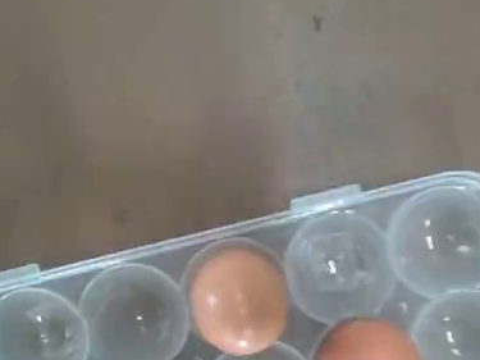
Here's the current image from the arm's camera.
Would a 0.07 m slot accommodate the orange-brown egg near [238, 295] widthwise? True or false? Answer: true
